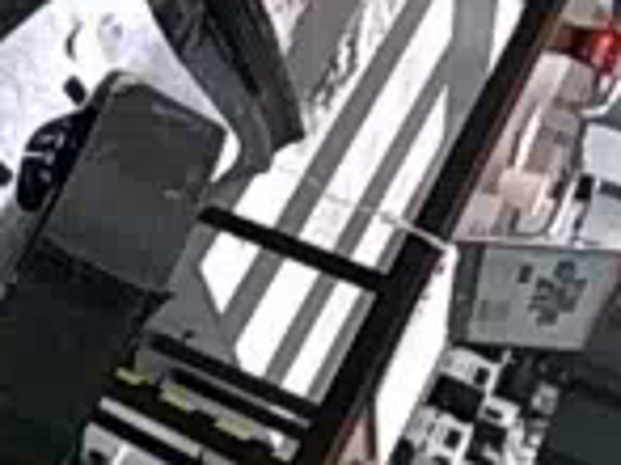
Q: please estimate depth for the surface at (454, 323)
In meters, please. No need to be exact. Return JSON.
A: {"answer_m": 1.4}
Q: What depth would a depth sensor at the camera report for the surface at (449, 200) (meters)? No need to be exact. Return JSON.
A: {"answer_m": 1.3}
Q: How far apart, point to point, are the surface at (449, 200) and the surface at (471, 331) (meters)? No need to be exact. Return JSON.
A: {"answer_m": 0.2}
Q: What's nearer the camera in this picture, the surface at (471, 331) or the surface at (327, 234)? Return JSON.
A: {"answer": "surface at (471, 331)"}
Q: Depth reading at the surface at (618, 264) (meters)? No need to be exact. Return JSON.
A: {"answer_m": 1.3}
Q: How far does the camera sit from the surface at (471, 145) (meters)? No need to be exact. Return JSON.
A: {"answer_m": 1.3}
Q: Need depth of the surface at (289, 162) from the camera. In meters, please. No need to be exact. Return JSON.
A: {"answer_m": 3.4}
